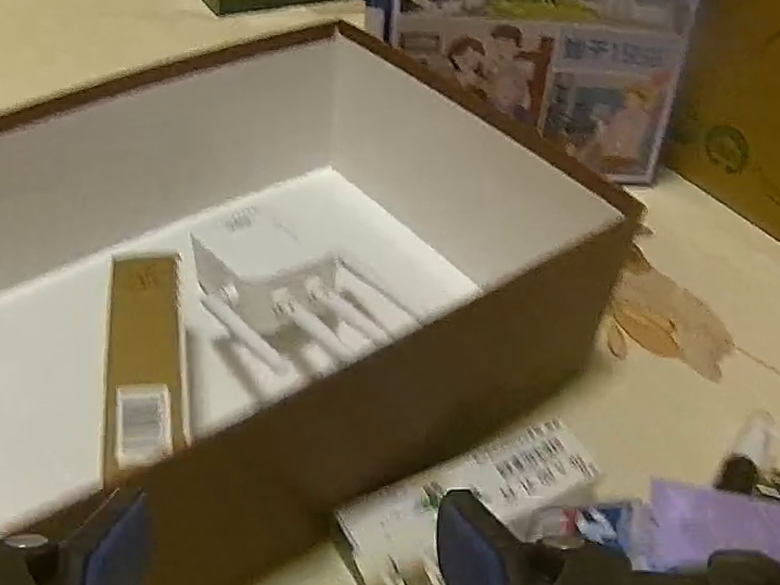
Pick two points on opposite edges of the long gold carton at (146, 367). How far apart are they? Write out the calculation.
True size ≈ 3.6 cm
Opposite edges: (105, 367), (184, 367)
Apparent size = 184 − 105 = 79 px
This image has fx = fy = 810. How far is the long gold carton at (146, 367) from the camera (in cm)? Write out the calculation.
Distance from the camera = focal length × true size / apparent size = 810 × 3.6 / 79 = 36.9 cm
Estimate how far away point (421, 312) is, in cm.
47.9
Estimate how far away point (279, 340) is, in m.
0.45
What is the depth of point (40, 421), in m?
0.41
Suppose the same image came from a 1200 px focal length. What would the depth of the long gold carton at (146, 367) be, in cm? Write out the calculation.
Distance from the camera = focal length × true size / apparent size = 1200 × 3.6 / 79 = 54.7 cm
